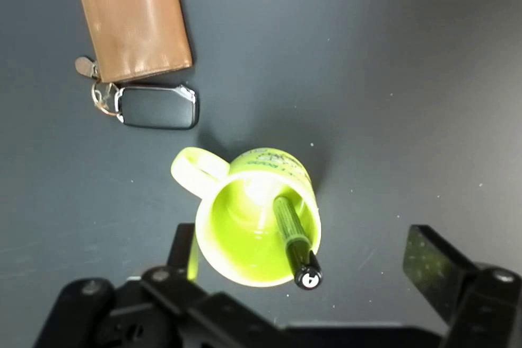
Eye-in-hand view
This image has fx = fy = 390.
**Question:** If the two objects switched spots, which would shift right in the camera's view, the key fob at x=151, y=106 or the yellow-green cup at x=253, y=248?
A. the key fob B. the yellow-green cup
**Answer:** A

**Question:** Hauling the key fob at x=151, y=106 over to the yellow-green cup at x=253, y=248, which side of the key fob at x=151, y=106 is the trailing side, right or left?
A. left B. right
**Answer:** A

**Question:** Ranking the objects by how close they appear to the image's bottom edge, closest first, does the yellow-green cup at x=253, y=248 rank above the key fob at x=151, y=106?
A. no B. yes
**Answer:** B

